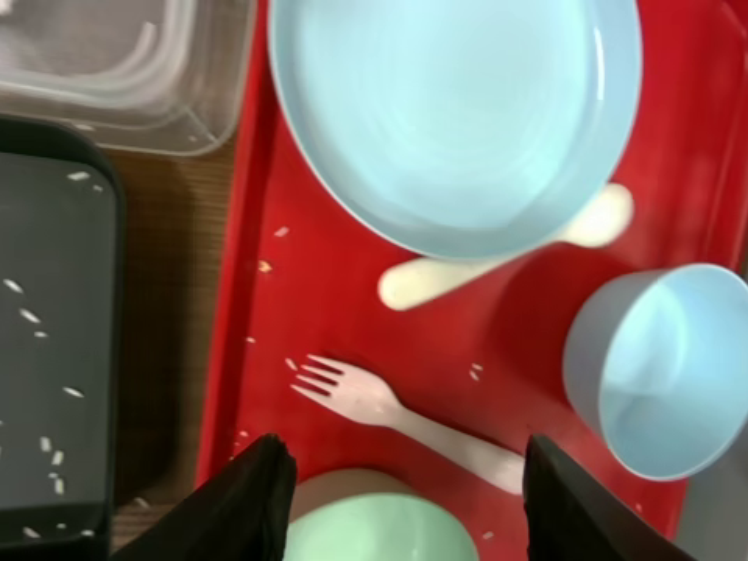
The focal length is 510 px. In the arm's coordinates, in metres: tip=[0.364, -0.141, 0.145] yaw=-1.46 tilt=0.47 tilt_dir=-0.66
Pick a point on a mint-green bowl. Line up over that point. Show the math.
Mint-green bowl: at (379, 536)
Spot straight below the gripper: (299, 314)
Gap right in the picture ≈ 0.038 m
Gap up in the picture ≈ -0.121 m
Picture right, in the arm's axes = (cos(yaw), sin(yaw)) = (cos(-1.46), sin(-1.46)) = (0.111, -0.994)
Picture up, in the arm's axes = (-sin(yaw), cos(yaw)) = (0.994, 0.111)
Move = gap right × picture right + gap up × picture up = 0.038 × (0.111, -0.994) + (-0.121) × (0.994, 0.111) = (-0.116, -0.051) m
Goal = tip + move = (0.364, -0.141) + (-0.116, -0.051) = (0.248, -0.192) m
Distance to move = √((-0.116)² + (-0.051)²) = 0.127 m
Lined up to begin with (within 0.02 m)? 0.127 ≥ 0.02, so no
